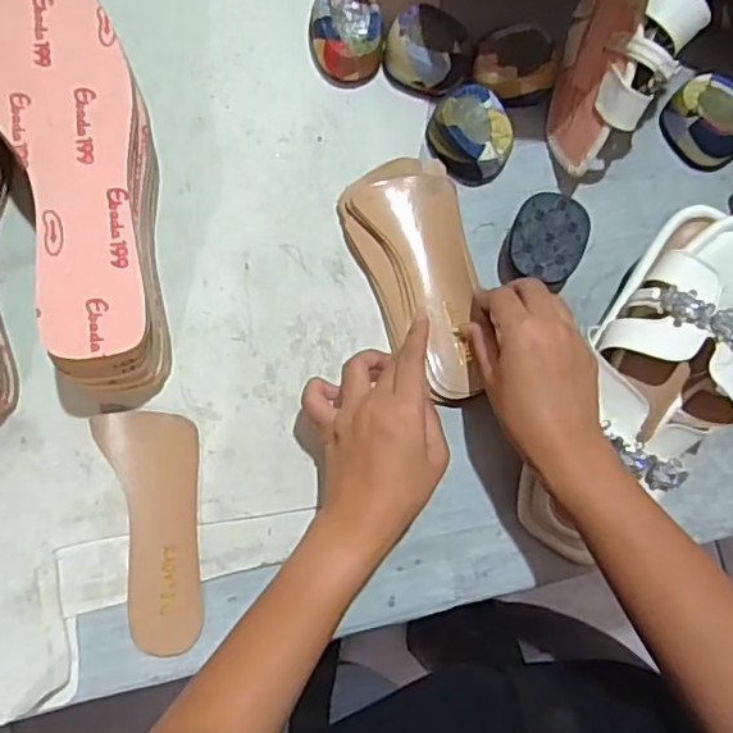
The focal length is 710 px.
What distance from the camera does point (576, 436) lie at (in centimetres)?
39.7

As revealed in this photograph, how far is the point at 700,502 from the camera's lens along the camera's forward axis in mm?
484

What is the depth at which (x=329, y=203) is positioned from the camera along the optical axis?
0.50 m

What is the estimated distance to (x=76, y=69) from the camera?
1.380ft

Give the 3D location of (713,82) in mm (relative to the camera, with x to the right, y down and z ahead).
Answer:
(248, -203, 501)

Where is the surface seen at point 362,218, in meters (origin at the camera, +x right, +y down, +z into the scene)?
(-0.003, -0.102, 0.488)

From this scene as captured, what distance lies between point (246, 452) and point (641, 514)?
0.25 meters

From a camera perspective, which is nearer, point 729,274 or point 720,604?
point 720,604

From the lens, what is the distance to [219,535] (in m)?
0.48

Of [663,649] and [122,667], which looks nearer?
[663,649]

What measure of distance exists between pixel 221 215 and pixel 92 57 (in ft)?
0.41

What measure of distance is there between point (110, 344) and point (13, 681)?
0.23 metres

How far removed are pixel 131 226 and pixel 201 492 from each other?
0.18m

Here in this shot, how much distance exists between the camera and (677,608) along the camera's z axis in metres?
0.36

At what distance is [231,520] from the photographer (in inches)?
18.77

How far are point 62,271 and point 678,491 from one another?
41.9cm

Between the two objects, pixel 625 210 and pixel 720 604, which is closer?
pixel 720 604

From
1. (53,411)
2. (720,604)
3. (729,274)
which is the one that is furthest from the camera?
(53,411)

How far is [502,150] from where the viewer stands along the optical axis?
0.49 meters

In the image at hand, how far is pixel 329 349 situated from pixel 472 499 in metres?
0.14

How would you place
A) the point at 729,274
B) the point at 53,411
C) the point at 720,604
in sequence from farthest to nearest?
the point at 53,411 → the point at 729,274 → the point at 720,604

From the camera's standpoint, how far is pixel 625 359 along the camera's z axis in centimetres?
45.5

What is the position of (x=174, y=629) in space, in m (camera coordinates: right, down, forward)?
(-0.123, 0.169, 0.462)
